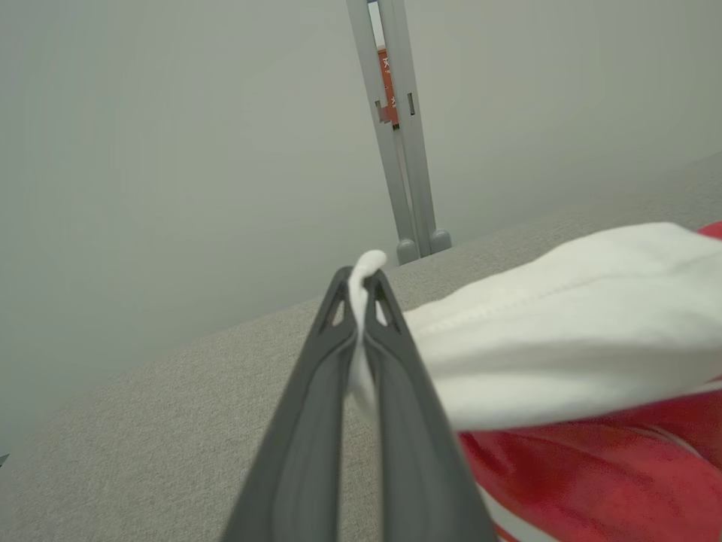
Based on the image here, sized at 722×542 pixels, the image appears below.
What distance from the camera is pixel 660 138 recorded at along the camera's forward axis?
0.77 metres

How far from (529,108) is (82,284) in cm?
84.8

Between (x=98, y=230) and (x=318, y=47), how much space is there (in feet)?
1.50

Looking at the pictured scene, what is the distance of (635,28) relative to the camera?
639mm

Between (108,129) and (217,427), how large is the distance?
0.48 metres

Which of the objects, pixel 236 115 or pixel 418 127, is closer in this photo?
pixel 236 115

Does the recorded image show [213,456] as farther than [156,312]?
No

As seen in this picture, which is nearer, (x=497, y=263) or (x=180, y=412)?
(x=180, y=412)

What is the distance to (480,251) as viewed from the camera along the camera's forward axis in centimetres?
40.9

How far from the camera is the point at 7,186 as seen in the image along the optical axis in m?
0.51

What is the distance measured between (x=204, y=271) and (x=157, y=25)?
1.260 feet

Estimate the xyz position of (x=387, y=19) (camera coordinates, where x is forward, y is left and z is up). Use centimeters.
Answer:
(53.8, -4.1, 38.2)

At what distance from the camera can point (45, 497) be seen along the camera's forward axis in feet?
0.86

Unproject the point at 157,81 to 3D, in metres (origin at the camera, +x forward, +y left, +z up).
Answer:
(0.502, 0.294, 0.274)

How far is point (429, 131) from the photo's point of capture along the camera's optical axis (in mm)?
632

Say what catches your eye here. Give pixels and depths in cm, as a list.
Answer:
- pale wall [92, 150]: 52.0 cm
- grey post [397, 150]: 64.3 cm

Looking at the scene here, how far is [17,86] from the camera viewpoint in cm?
45.9

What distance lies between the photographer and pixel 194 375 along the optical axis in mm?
339
